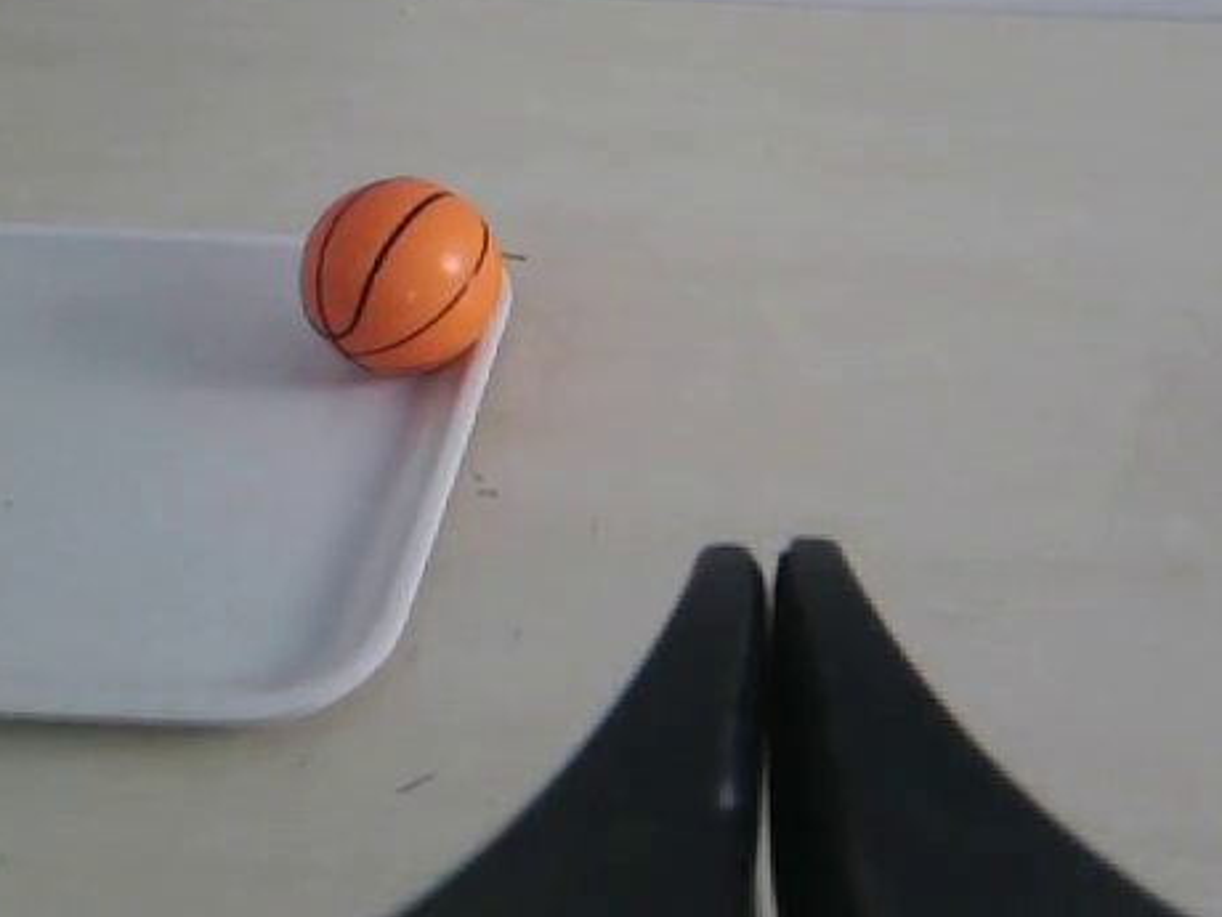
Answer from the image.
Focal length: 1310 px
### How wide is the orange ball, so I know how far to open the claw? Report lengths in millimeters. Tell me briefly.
About 58 mm, judging by the image.

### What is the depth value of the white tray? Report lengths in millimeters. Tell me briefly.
Its depth is about 320 mm.

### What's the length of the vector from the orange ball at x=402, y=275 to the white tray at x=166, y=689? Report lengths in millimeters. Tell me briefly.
roughly 125 mm

